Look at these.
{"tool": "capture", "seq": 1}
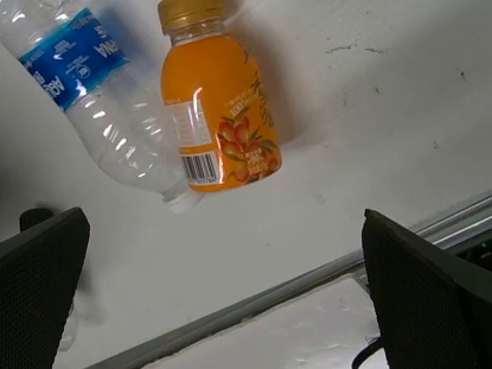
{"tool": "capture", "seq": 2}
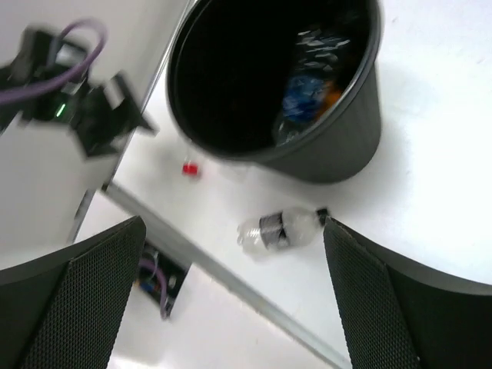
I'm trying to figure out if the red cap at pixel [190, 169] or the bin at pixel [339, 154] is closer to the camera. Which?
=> the bin
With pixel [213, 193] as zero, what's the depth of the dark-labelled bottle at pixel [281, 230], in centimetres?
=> -15 cm
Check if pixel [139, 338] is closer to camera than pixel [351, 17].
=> no
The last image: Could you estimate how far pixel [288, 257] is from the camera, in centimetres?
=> 53 cm
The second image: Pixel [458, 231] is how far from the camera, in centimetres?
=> 41 cm
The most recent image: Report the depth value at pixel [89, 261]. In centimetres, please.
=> 10 cm
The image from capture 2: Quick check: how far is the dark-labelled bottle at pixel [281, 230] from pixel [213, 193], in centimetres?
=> 20 cm
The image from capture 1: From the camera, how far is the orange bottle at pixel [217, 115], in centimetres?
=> 26 cm
